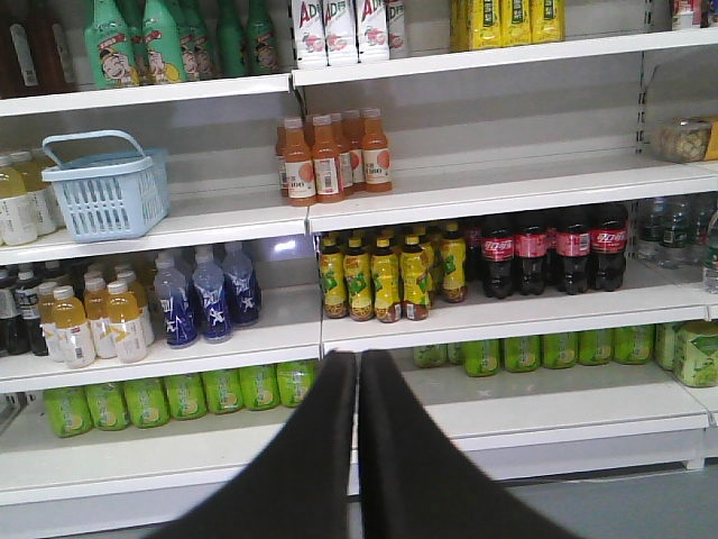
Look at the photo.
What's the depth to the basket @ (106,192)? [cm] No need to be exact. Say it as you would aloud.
One hundred ten centimetres
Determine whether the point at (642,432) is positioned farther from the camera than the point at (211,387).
No
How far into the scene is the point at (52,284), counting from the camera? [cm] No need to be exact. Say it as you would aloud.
One hundred twenty-eight centimetres
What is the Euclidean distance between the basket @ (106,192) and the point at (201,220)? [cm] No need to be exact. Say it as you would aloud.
Twenty-one centimetres
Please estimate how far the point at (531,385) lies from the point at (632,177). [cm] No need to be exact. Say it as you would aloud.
Fifty-two centimetres
